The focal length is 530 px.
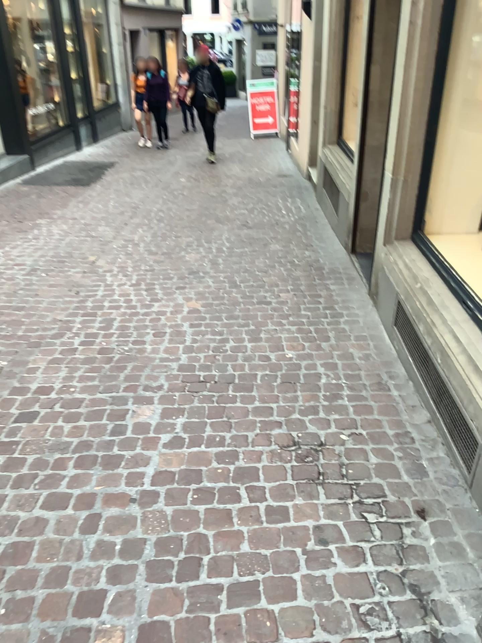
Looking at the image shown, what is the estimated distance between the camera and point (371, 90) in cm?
375

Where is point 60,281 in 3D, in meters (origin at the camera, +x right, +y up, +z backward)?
(-1.39, 0.26, -4.12)

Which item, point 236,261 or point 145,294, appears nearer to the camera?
point 145,294

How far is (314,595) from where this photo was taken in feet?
5.16

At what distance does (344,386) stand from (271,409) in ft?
1.32

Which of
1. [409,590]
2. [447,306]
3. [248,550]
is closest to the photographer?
[409,590]

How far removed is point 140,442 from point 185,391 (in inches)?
16.7

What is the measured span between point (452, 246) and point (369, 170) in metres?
1.24

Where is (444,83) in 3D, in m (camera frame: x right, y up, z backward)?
(1.08, 1.22, -2.82)

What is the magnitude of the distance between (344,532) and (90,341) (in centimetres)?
195

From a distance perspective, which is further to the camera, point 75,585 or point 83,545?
point 83,545

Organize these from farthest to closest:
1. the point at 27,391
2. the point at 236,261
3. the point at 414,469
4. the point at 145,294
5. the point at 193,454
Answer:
the point at 236,261 > the point at 145,294 > the point at 27,391 > the point at 193,454 > the point at 414,469

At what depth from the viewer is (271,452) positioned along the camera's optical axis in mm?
2189

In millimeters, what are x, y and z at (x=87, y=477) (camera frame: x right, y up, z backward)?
(-592, -634, -2078)

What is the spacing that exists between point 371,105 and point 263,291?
1.52 m

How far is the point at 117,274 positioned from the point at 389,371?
2.38 m

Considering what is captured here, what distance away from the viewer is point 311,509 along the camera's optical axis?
6.18ft

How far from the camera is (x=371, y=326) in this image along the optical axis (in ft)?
10.5

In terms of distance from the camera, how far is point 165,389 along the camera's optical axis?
2.66m

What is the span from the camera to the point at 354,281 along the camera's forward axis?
12.8 feet

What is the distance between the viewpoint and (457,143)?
289 cm

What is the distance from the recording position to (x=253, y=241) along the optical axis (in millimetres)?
4891

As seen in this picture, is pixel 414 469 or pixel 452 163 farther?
pixel 452 163
